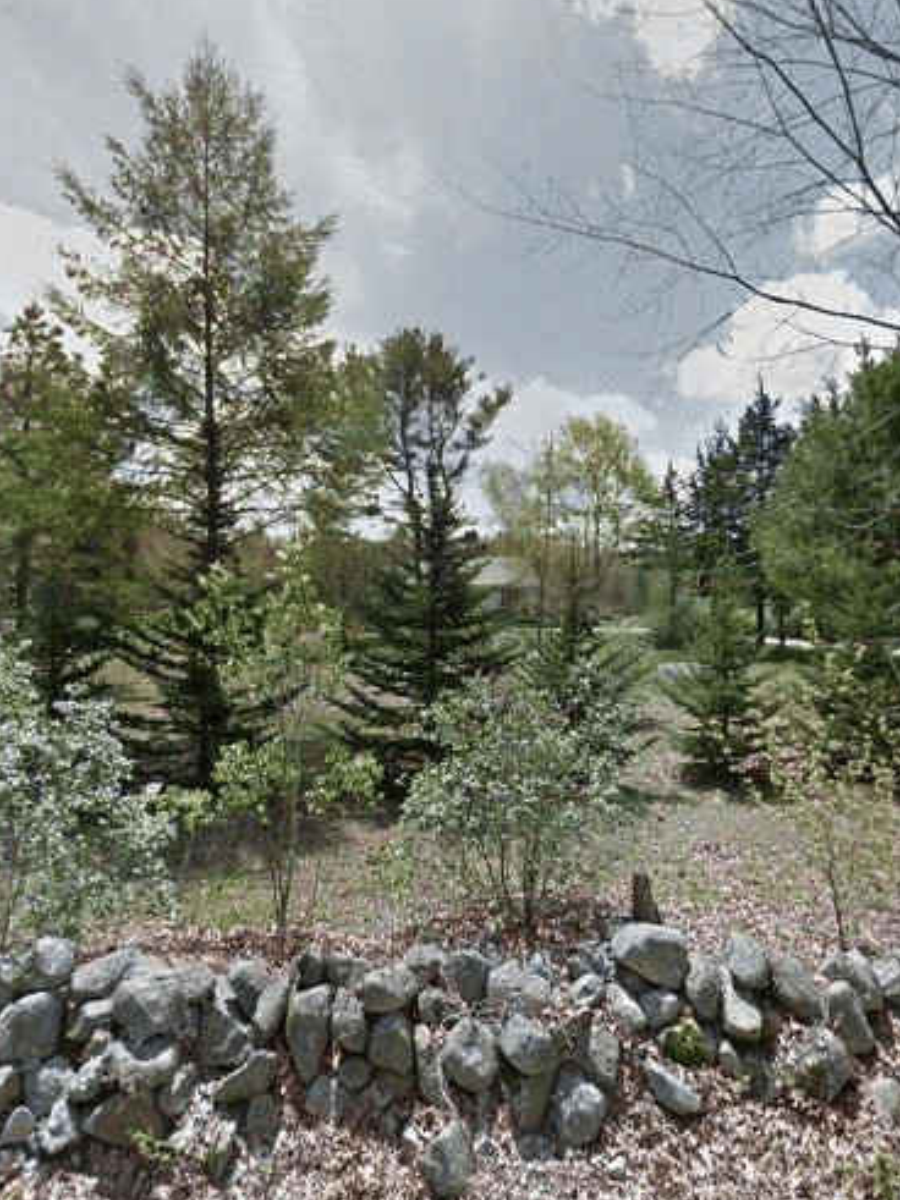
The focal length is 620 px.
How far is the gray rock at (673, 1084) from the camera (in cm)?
275.0
